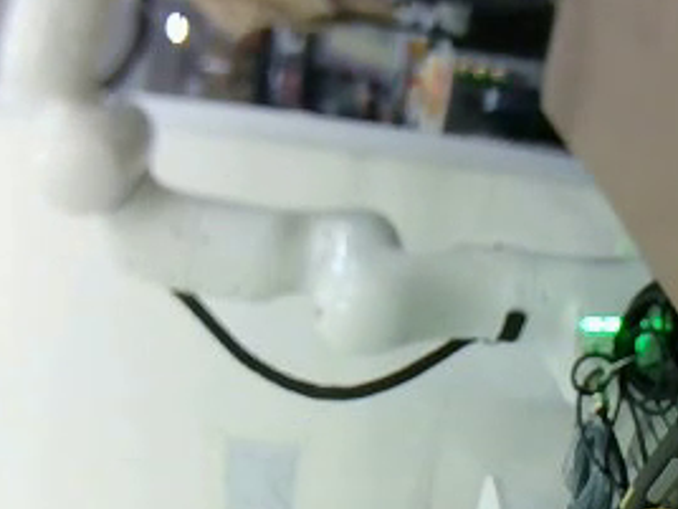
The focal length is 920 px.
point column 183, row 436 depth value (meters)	2.16
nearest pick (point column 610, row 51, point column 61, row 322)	point column 610, row 51
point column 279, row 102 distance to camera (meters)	2.03
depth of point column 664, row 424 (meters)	0.95
